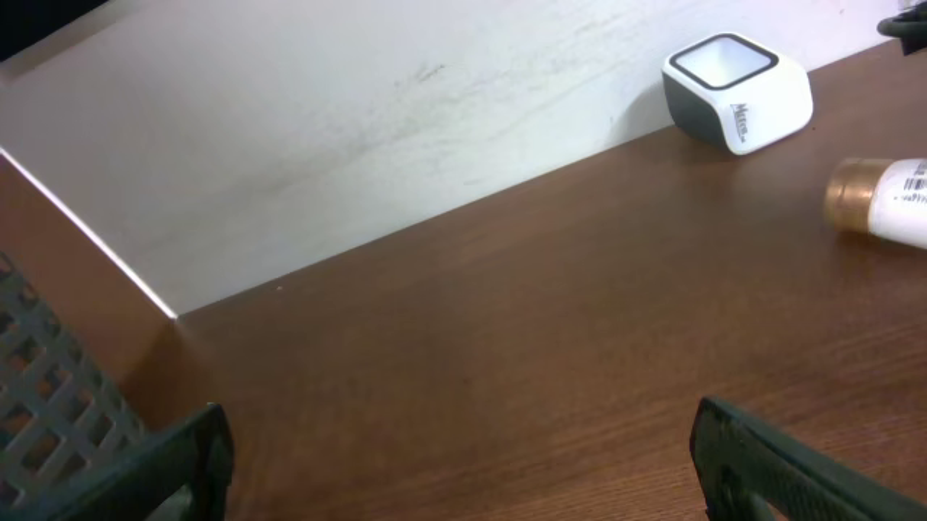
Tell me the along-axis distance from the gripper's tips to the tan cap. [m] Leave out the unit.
0.225

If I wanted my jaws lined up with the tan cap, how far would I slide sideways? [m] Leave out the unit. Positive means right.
0.253

